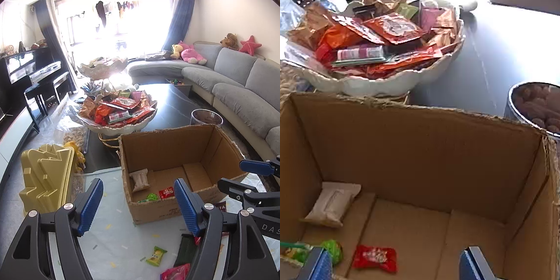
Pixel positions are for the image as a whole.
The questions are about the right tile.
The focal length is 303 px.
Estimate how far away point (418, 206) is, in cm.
34.1
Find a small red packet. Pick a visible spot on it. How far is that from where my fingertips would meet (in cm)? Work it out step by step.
Where the fingertips would meet: pixel (397, 254), depth ≈ 12.9 cm
Small red packet: pixel (374, 256), depth ≈ 30.2 cm
Ahead = object depth − fingertip depth = 30.2 − 12.9 = 17.3 cm
Right of the fingertips ≈ -2.2 cm
Down from the fingertips ≈ 5.1 cm
Distance = √(ahead² + right² + down²) = √(17.3² + (-2.2)² + 5.1²) = 18.2 cm
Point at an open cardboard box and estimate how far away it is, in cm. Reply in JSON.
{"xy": [430, 137], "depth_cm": 25.3}
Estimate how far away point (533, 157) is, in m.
0.23
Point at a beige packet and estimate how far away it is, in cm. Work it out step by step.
Position in the image: (332, 203)
Edges: (318, 196), (347, 211)
Size in the image = √((347 − 318)² + (211 − 196)²) = 33 px
Physical size ≈ 3.5 cm
Distance = focal length × physical size / size in the image = 303 × 3.5 / 33 = 32.1 cm
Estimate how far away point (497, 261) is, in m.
0.29
